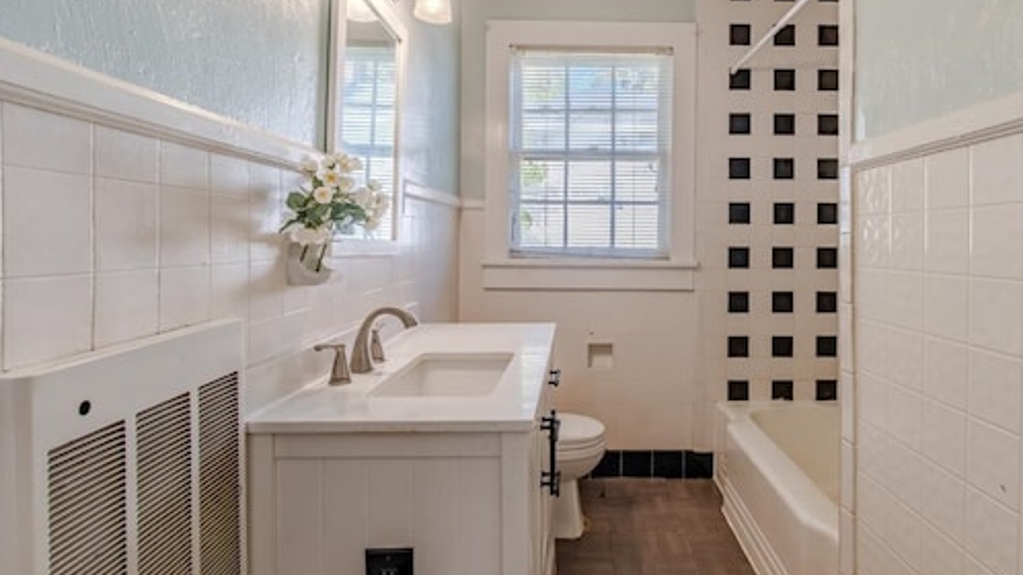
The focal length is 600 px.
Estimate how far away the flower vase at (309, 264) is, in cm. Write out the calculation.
Endpoints: (285, 272), (333, 271)
Physical size ~ 9.7 cm
Size in pixels = sqrt((333 - 285)**2 + (272 - 271)**2) = 48 px
Depth = focal length * physical size / size in pixels = 600 * 9.7 / 48 = 121.2 cm
